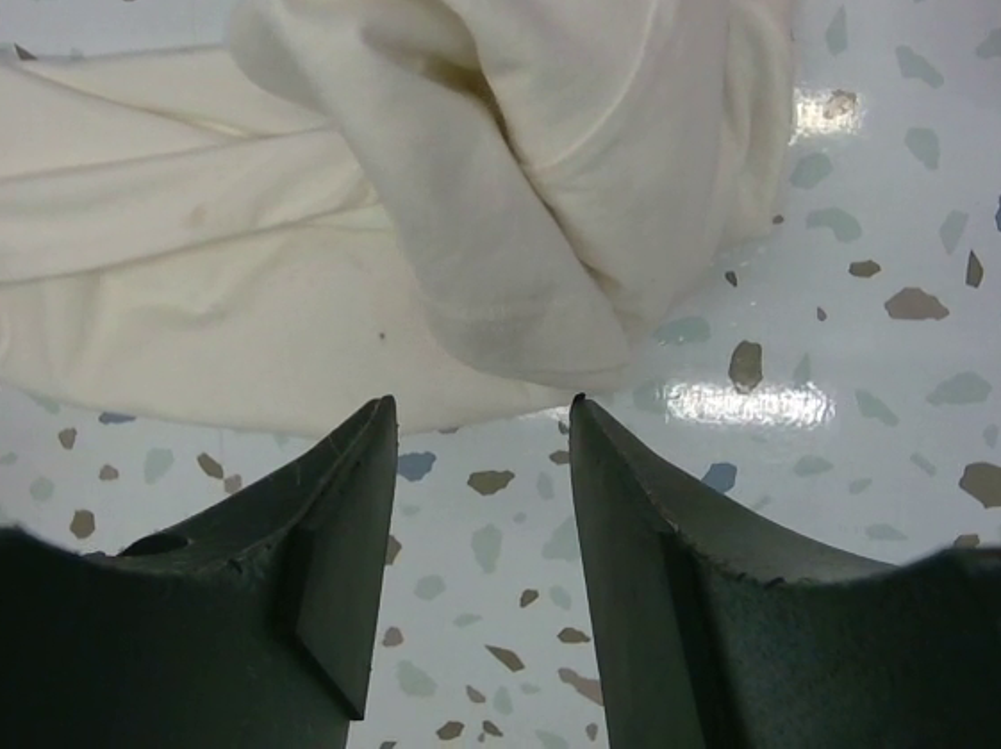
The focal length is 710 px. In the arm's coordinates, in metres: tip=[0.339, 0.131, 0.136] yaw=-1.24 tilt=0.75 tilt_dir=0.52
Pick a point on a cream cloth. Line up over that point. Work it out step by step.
Cream cloth: at (486, 120)
Where the gripper would land: (511, 372)
Offset right in the image: about -0.002 m
Offset up in the image: about 0.064 m
Image right, in the arm's axes = (cos(yaw), sin(yaw)) = (cos(-1.24), sin(-1.24)) = (0.325, -0.946)
Image up, in the arm's axes = (-sin(yaw), cos(yaw)) = (0.946, 0.325)
Move = offset right * image right + offset up * image up = -0.002 * (0.325, -0.946) + 0.064 * (0.946, 0.325) = (0.060, 0.023) m
Target = tip + move = (0.339, 0.131) + (0.060, 0.023) = (0.399, 0.154) m
Distance to move = sqrt(0.060^2 + 0.023^2) = 0.064 m
Lined up to begin with (within 0.02 m)? 0.064 >= 0.02, so no
